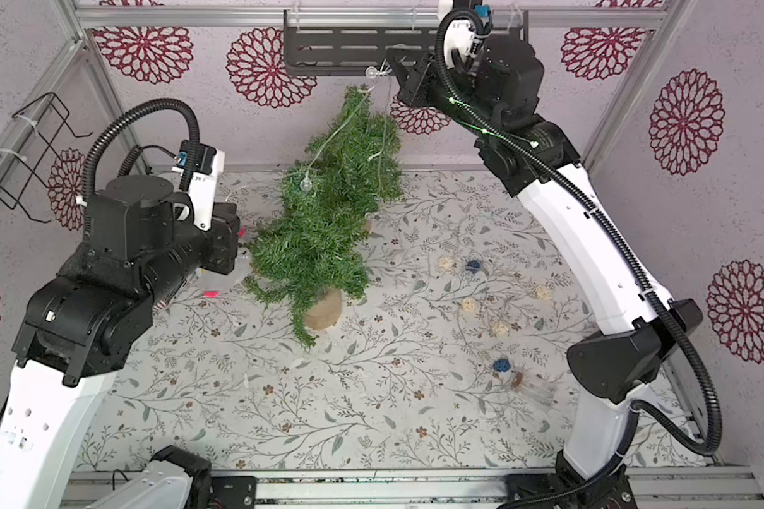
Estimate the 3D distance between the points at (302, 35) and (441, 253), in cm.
55.7
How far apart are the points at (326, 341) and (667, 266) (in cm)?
72.7
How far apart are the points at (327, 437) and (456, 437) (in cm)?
22.6
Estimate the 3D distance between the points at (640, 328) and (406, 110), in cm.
79.9
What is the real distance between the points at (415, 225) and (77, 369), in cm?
85.4
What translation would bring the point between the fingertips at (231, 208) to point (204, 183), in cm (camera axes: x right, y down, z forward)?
-0.3, -2.7, -10.7
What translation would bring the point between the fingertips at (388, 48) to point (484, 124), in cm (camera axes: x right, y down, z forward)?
10.6, 12.8, -10.2
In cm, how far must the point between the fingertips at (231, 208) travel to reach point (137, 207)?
22.2
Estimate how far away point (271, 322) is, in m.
0.96
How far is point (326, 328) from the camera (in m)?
0.95
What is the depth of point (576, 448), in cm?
64.2
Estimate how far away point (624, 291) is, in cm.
47.5
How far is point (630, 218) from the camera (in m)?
1.12
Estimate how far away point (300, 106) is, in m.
1.14
